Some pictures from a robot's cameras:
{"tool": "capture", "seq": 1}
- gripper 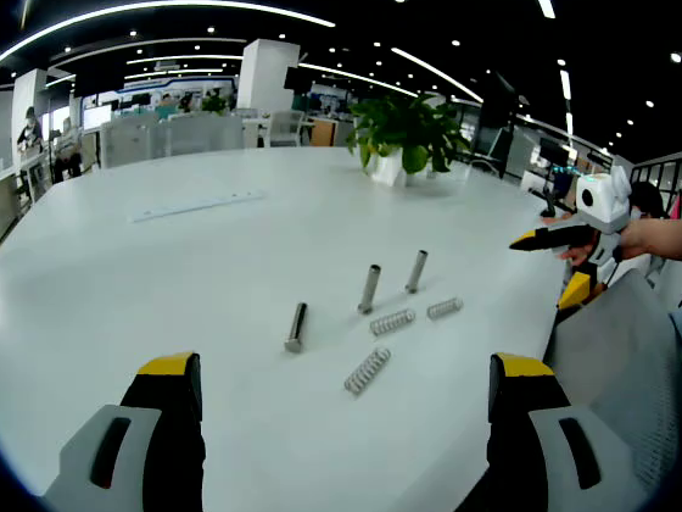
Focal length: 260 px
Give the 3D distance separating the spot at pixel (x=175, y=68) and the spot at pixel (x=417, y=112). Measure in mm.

About 7140 mm, straight-line.

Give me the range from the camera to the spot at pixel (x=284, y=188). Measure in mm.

Around 605 mm.

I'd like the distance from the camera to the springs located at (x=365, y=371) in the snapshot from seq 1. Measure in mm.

It's about 211 mm away.

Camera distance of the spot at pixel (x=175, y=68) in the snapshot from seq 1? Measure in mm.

I'd say 4212 mm.

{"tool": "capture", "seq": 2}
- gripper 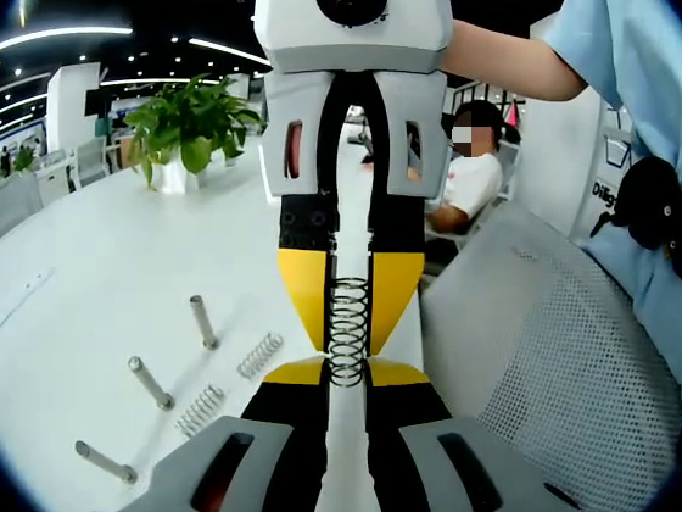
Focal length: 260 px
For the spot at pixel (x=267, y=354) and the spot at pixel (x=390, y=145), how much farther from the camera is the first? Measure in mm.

The spot at pixel (x=267, y=354) sits 117 mm further back.

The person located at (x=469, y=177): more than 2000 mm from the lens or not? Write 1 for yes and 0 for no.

0

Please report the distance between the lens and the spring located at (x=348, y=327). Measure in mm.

112 mm.

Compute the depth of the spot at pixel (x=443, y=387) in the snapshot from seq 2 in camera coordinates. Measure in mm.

Approximately 205 mm.

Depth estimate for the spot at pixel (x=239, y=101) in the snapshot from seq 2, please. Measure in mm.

Approximately 507 mm.

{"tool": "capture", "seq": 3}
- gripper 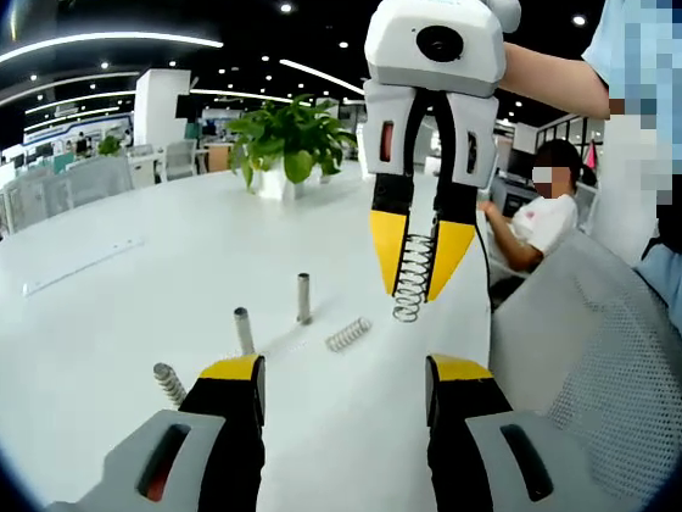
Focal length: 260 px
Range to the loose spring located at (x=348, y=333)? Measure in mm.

Looks like 252 mm.

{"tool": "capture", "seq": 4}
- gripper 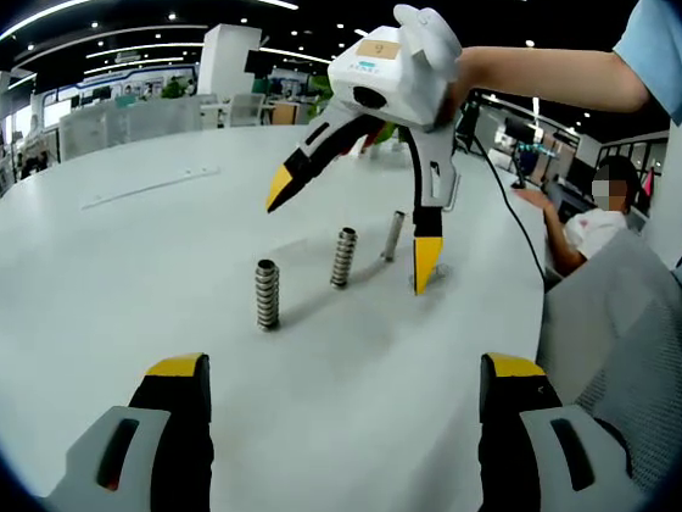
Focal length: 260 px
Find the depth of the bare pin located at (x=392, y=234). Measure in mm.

Somewhere near 274 mm.

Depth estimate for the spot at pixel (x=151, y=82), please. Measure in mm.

About 3541 mm from the camera.

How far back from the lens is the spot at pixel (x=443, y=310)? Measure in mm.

I'd estimate 235 mm.

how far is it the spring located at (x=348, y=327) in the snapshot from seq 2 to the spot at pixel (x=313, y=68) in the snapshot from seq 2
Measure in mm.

117 mm or so.

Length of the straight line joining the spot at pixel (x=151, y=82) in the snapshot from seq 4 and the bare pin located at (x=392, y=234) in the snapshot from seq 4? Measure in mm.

Best guess: 6561 mm.

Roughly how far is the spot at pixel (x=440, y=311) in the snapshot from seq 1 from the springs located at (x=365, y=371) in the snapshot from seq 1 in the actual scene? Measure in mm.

About 126 mm, straight-line.

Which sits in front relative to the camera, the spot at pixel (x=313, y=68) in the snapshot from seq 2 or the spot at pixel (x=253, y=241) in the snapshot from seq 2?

The spot at pixel (x=313, y=68) in the snapshot from seq 2 is nearer.

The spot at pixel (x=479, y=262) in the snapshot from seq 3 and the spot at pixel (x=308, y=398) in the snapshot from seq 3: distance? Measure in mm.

Roughly 405 mm.

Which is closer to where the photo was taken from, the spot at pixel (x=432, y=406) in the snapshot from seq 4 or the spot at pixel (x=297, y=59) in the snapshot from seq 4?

That would be the spot at pixel (x=432, y=406) in the snapshot from seq 4.

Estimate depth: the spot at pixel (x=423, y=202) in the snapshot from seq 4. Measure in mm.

It's roughly 179 mm from the lens.

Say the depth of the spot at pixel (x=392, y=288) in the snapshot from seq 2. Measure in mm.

I'd say 101 mm.

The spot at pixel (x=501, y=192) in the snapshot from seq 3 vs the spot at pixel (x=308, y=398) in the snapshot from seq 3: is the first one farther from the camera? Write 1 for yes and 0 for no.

1

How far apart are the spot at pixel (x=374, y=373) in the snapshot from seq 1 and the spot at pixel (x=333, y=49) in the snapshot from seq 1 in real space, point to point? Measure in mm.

Straight line: 6644 mm.

